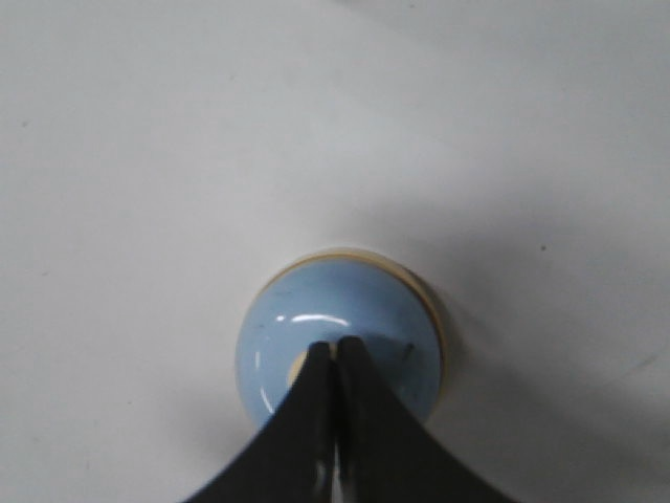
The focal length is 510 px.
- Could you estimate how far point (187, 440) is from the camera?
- 0.162 metres
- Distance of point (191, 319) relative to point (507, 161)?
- 0.107 metres
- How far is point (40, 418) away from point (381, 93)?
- 0.149 metres
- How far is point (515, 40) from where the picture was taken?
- 0.149 metres
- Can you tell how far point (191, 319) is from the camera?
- 0.160 metres
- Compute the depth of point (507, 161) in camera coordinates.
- 0.150 metres
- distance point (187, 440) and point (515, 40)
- 0.156 metres
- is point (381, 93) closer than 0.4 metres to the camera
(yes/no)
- yes
